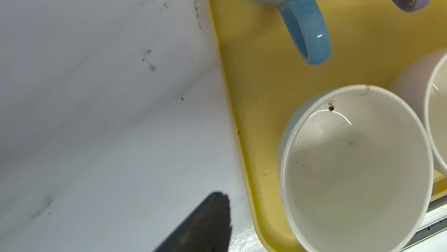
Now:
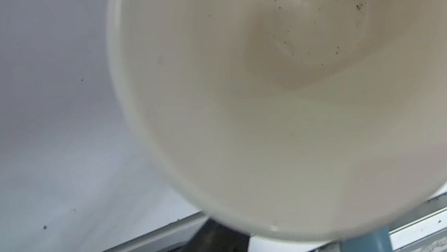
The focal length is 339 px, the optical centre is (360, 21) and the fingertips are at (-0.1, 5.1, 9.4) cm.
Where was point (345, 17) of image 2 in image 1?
[342, 149]
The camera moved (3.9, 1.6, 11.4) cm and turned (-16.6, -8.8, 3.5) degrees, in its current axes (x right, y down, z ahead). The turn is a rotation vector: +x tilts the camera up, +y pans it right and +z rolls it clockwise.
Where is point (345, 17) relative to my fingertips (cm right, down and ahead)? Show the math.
Same point in image 1: (342, 149)
Lens distortion: small
Without the rotation = (342, 149) rotated by (16.6, 8.8, -3.5) degrees = (399, 45)
Disparity in x = 399 - 345 = 54 px
Pixels from centre = 399 - 360 = 39 px
Depth = (focal length × move right - pixels from centre × move ahead) / disparity = (339 × 3.9 - 39 × 11.4) / 54 = (1322.1 - 444.6) / 54 = 877.5 / 54 = 16.2 cm
Right of the camera = (x - centre x) × depth / focal length = (345 - 360) × 16.2 / 339 = -0.7 cm
Down from the camera = (y - centre y) × depth / focal length = (17 - 21) × 16.2 / 339 = -0.2 cm
Offset = (right, down, depth) - fingertips = (-0.7, -0.2, 16.2) - (-0.1, 5.1, 9.4) = (-0.6, -5.3, 6.8) cm
Would the fingertips close on that exact spot? no
